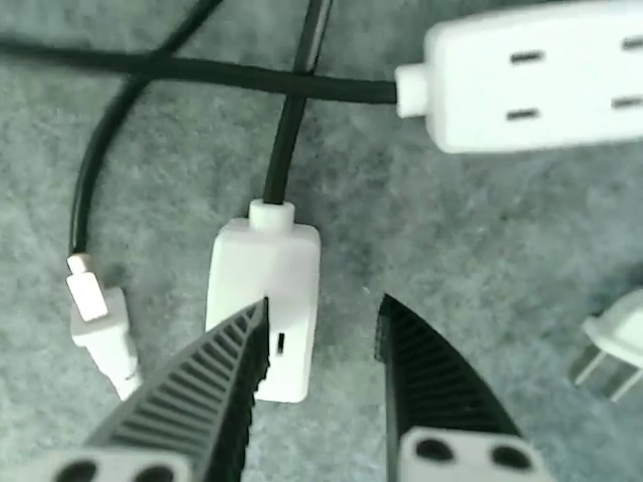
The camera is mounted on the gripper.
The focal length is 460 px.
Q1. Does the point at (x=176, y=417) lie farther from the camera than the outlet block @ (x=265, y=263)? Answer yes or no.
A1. no

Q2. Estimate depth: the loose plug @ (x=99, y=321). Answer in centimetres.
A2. 13 centimetres

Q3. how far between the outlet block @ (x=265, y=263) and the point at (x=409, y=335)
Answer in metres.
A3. 0.04 metres

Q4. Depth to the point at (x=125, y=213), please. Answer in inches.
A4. 5 inches

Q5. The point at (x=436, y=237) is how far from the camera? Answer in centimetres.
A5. 13 centimetres

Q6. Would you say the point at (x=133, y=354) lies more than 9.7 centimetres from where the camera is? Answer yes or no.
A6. yes

